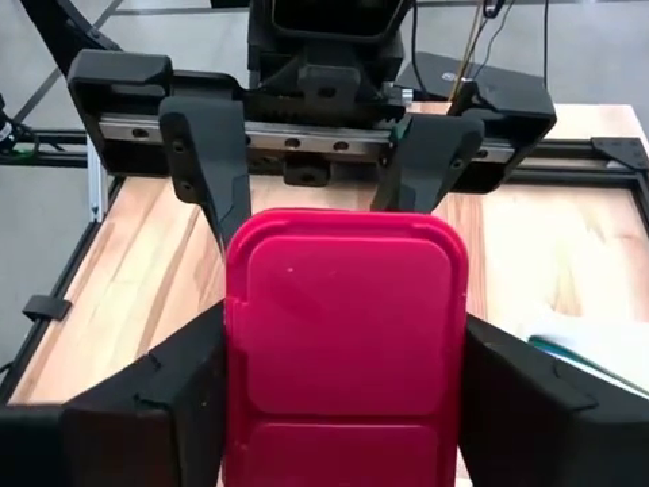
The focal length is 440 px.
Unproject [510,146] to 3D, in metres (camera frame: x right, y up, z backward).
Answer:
(0.076, 0.040, -0.185)

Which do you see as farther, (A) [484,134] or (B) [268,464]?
(A) [484,134]

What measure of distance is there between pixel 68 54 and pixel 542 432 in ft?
2.101

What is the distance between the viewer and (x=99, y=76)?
146mm

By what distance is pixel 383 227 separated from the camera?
83 millimetres

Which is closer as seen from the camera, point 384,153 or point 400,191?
point 400,191

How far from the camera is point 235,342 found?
0.084m

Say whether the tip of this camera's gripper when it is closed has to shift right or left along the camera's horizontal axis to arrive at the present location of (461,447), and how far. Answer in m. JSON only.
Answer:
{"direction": "right", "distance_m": 0.024}

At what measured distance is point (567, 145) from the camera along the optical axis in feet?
2.104

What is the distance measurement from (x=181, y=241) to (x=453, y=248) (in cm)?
55.9

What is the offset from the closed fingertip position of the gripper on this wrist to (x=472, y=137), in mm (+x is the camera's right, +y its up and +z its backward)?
(50, 58, -55)

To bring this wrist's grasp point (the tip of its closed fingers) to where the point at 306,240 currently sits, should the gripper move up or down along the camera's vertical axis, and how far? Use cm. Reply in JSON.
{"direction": "up", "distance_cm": 2.0}

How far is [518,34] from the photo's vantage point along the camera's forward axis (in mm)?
2414

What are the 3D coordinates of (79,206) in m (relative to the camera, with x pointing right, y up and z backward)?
(-1.053, 0.160, -1.819)

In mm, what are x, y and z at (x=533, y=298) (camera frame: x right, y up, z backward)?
(238, -63, -518)

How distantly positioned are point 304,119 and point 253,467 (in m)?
0.132

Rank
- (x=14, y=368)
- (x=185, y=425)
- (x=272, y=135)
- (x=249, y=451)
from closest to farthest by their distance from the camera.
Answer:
(x=185, y=425) → (x=249, y=451) → (x=272, y=135) → (x=14, y=368)

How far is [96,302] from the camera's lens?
0.545m

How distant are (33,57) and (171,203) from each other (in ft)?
9.535

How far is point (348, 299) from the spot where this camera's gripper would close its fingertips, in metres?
0.028

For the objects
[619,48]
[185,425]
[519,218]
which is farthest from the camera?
[619,48]

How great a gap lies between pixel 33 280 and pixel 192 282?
55.49 inches

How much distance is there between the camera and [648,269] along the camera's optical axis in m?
0.533

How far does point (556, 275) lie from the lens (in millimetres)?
536

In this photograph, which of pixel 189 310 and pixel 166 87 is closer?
pixel 166 87

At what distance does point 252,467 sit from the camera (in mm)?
86

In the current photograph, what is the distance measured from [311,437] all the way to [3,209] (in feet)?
7.467
